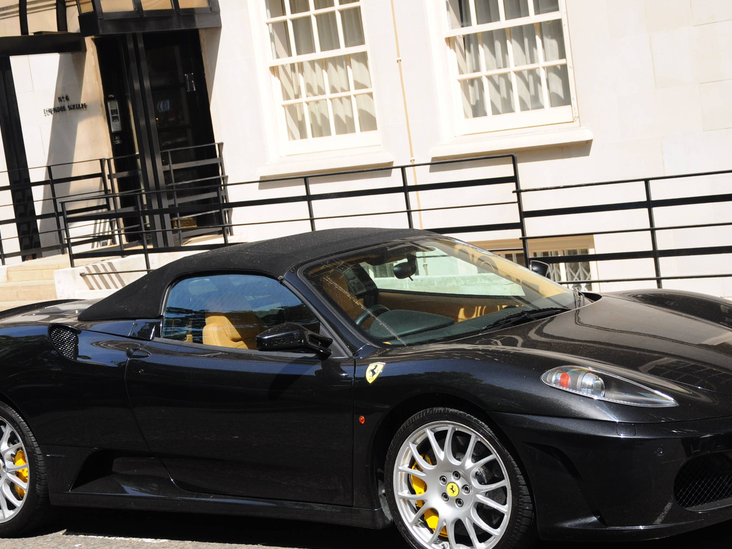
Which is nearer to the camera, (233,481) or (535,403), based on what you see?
(535,403)

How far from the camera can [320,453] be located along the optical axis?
4.74 meters

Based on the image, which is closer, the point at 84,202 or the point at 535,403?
the point at 535,403

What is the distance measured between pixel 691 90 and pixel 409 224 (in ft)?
10.4

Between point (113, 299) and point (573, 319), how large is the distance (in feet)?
7.86

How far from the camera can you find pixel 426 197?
1243 cm

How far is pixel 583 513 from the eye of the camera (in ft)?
13.6

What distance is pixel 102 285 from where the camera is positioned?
1369 centimetres

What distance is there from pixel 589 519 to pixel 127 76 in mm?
10412

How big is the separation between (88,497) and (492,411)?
235 centimetres

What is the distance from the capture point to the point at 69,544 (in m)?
5.65

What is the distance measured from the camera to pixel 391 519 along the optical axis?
4.65m

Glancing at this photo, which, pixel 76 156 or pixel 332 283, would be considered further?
pixel 76 156

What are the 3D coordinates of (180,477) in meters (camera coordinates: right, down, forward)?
(-0.88, 0.96, 5.18)

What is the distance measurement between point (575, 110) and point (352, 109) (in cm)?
302

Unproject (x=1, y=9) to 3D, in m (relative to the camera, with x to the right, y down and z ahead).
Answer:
(-4.78, -3.47, 14.26)

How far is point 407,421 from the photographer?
450cm

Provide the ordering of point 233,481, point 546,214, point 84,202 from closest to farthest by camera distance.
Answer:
point 233,481 → point 546,214 → point 84,202

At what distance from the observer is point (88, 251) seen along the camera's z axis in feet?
46.6

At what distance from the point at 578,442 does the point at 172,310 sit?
2.26m

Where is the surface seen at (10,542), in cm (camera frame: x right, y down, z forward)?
(-189, 142, 583)

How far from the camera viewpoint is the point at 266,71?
537 inches

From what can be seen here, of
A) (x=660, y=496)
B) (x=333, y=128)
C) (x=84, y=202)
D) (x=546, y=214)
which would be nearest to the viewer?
(x=660, y=496)
